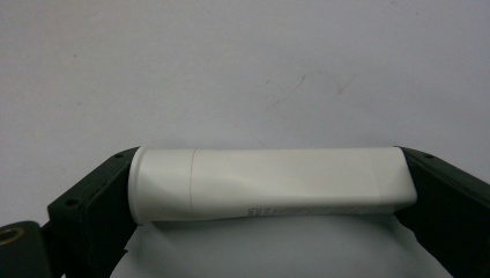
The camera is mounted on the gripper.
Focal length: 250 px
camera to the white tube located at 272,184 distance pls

Looks like 7.2 centimeters.

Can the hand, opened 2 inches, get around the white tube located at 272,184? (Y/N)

Y

